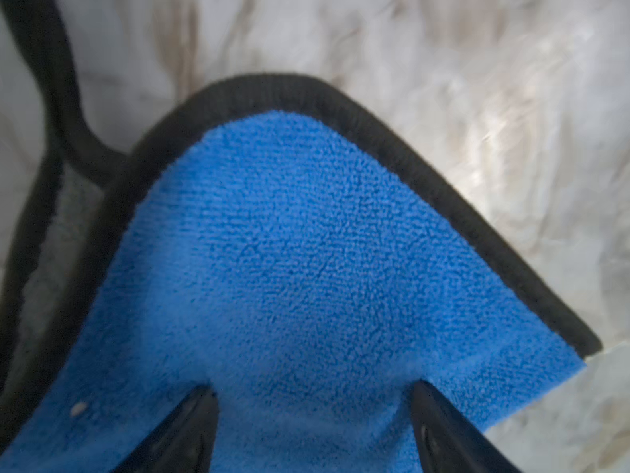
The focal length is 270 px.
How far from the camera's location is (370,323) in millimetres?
90

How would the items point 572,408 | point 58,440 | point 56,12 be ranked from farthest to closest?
point 572,408 > point 58,440 > point 56,12

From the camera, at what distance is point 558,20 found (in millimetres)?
70

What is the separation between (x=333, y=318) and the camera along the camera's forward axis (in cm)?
8.9

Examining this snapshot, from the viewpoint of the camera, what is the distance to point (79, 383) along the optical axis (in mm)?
88

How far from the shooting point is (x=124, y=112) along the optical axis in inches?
3.03

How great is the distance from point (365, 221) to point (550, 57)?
64 millimetres

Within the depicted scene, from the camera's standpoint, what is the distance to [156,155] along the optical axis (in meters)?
0.078

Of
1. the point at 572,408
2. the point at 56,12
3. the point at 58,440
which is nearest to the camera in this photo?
the point at 56,12

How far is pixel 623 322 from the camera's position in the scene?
0.102 metres

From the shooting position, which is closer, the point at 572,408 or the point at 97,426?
the point at 97,426

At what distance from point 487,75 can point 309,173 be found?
2.17 inches

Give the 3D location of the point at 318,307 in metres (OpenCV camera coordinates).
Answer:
(0.001, 0.022, 0.088)

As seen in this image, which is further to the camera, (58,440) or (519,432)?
(519,432)

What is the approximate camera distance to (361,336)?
0.090 meters

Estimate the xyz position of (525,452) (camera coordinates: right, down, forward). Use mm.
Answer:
(102, 98, 128)

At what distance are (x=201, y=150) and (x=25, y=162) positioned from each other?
56 mm

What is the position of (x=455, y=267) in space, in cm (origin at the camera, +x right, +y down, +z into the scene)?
(4.6, 1.0, 8.7)

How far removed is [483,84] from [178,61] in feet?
0.276

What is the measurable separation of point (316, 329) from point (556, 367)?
9.0 cm

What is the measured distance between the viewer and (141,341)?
0.286 feet

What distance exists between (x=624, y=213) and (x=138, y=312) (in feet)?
0.530
